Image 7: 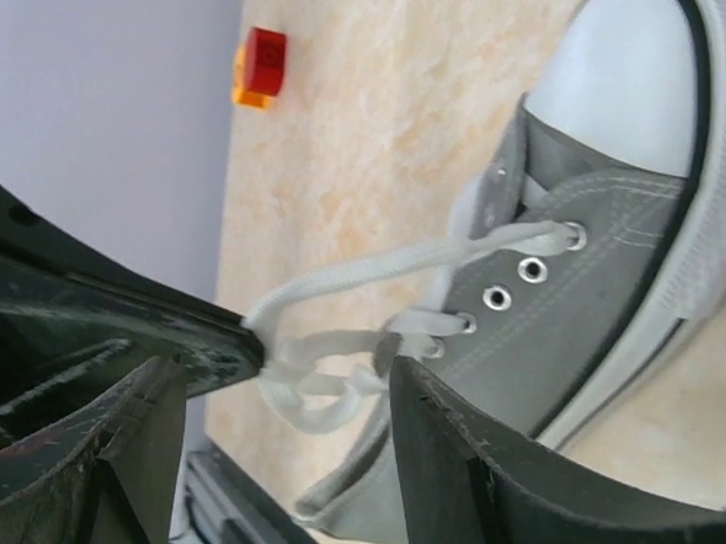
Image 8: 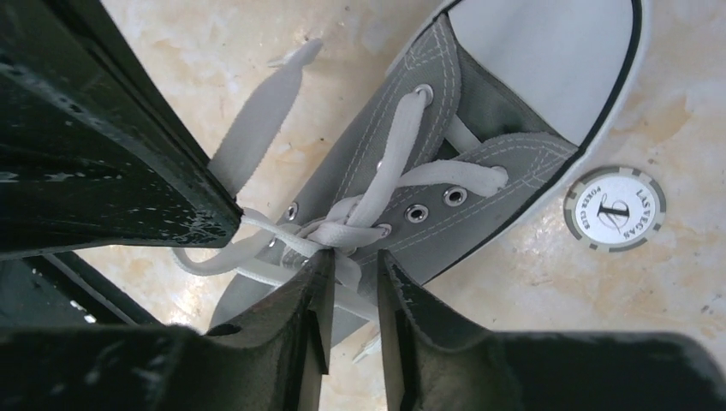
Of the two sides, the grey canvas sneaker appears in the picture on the right.
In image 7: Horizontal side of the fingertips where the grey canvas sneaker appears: right
